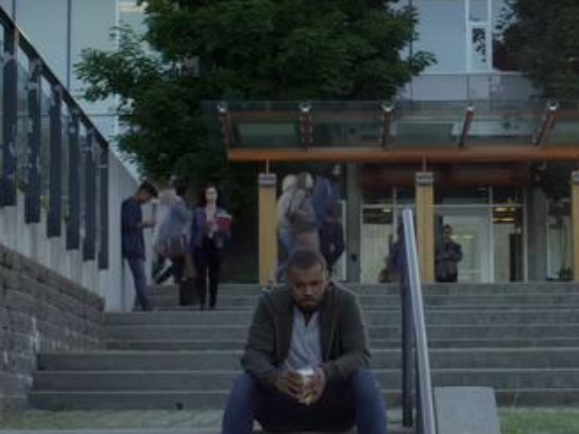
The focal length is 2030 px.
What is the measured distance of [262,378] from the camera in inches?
367

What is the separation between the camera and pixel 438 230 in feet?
135

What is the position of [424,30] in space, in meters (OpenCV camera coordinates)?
(2.84, -3.92, 42.52)

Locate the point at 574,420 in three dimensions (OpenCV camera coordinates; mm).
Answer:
(1846, 1322, 13119)

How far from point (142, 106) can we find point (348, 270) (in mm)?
7370

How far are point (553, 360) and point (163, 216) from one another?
25.3 feet

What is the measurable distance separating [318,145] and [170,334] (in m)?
9.36

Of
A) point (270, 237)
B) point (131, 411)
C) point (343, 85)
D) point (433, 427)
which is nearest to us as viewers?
point (433, 427)

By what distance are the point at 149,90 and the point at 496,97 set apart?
31.7 ft

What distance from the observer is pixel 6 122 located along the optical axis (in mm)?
16209

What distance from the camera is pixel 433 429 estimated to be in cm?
813

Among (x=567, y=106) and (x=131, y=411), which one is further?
(x=567, y=106)

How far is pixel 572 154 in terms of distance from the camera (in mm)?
30179

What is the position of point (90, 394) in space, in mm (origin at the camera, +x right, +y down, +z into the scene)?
(-1617, 1445, 16772)

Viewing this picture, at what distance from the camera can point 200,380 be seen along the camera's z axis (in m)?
17.9

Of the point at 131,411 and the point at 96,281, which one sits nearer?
the point at 131,411

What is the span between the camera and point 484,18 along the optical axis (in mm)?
42497

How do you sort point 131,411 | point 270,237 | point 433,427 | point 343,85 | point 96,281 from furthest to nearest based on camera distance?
point 343,85 > point 270,237 > point 96,281 > point 131,411 > point 433,427

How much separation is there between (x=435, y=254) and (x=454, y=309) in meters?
10.7

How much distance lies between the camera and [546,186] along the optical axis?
135ft

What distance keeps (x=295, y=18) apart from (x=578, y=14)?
282 inches

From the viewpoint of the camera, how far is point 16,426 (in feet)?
39.7

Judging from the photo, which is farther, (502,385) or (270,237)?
(270,237)
